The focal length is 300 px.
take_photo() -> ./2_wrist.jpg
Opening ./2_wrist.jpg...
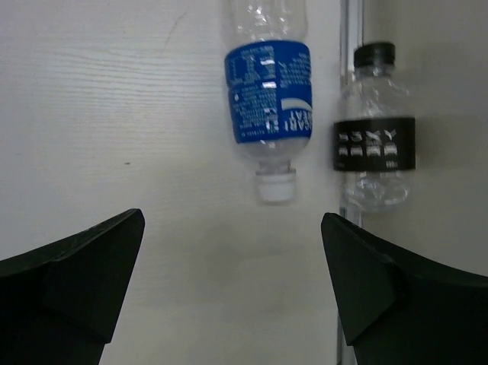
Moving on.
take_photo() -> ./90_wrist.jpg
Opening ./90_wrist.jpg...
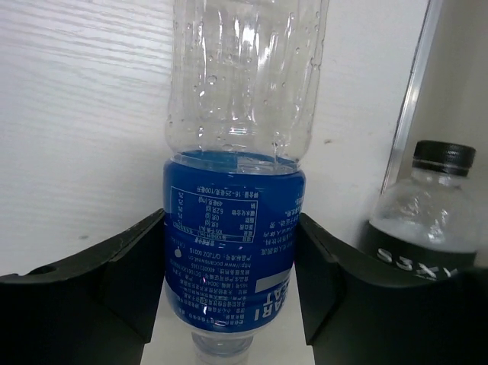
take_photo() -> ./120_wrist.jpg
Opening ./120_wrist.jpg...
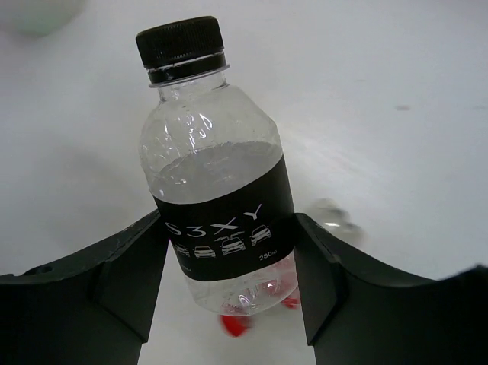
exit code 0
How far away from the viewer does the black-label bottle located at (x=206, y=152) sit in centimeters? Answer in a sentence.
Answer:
The black-label bottle located at (x=206, y=152) is at a depth of 12.3 cm.
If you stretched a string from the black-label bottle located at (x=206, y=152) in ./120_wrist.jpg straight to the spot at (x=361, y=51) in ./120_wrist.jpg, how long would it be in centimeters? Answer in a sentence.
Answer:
The black-label bottle located at (x=206, y=152) in ./120_wrist.jpg and the spot at (x=361, y=51) in ./120_wrist.jpg sit about 30.1 cm from each other.
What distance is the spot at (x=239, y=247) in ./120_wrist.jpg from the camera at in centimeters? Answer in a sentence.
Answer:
The camera is separated from the spot at (x=239, y=247) in ./120_wrist.jpg by 13.3 cm.
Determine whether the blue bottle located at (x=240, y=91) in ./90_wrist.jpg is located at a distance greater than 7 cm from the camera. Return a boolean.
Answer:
true
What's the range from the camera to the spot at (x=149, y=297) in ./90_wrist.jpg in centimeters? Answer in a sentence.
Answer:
From where the picture was taken, the spot at (x=149, y=297) in ./90_wrist.jpg is about 11.8 cm away.
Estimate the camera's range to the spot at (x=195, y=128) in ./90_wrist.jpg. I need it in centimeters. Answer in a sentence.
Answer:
Looking through the camera, the spot at (x=195, y=128) in ./90_wrist.jpg is about 17.3 cm away.
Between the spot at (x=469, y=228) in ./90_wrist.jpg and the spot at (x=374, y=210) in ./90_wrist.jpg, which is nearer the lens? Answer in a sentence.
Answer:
Of the spot at (x=374, y=210) in ./90_wrist.jpg and the spot at (x=469, y=228) in ./90_wrist.jpg, the shallower in depth is the spot at (x=469, y=228) in ./90_wrist.jpg.
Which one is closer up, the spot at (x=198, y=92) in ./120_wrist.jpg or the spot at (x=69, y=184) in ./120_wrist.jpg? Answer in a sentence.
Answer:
Of the two, the spot at (x=198, y=92) in ./120_wrist.jpg and the spot at (x=69, y=184) in ./120_wrist.jpg, the one nearest the camera is the spot at (x=198, y=92) in ./120_wrist.jpg.
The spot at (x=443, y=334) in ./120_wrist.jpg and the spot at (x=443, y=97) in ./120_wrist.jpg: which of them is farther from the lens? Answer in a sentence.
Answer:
Of the pair the spot at (x=443, y=334) in ./120_wrist.jpg and the spot at (x=443, y=97) in ./120_wrist.jpg, the one farther out is the spot at (x=443, y=97) in ./120_wrist.jpg.
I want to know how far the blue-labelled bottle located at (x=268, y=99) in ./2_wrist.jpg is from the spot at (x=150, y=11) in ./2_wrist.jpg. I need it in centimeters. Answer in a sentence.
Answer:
Measured point to point, the blue-labelled bottle located at (x=268, y=99) in ./2_wrist.jpg and the spot at (x=150, y=11) in ./2_wrist.jpg are 13.1 cm apart.
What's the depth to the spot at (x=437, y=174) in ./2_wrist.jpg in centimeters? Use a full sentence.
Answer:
The distance from the camera to the spot at (x=437, y=174) in ./2_wrist.jpg comes out to 22.1 cm.
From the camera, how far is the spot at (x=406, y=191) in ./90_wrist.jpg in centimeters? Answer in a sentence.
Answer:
The z-distance from the camera to the spot at (x=406, y=191) in ./90_wrist.jpg is 19.0 cm.
